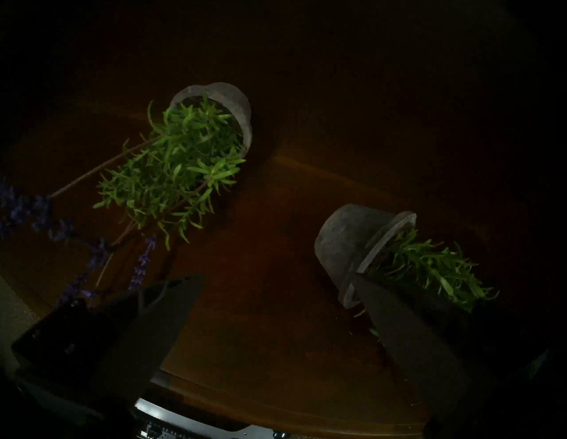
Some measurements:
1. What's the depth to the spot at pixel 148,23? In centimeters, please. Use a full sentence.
Along the camera's viewing axis, the spot at pixel 148,23 is 20.0 cm out.
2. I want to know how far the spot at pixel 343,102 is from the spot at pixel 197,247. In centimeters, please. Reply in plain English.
Straight-line distance, the spot at pixel 343,102 to the spot at pixel 197,247: 22.4 cm.
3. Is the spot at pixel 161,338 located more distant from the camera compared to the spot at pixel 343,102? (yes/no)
no
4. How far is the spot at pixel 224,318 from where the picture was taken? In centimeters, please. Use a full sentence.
Looking through the camera, the spot at pixel 224,318 is about 18.2 cm away.
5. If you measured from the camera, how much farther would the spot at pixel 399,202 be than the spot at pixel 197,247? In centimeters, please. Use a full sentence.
Measured from the camera, the spot at pixel 399,202 sits behind the spot at pixel 197,247 by 9.4 cm.
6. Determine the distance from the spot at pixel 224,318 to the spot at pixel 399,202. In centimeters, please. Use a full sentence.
Taking depth into account, the spot at pixel 224,318 and the spot at pixel 399,202 are 27.9 cm apart.
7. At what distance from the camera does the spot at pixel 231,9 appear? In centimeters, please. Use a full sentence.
The range from the camera to the spot at pixel 231,9 is 18.1 cm.
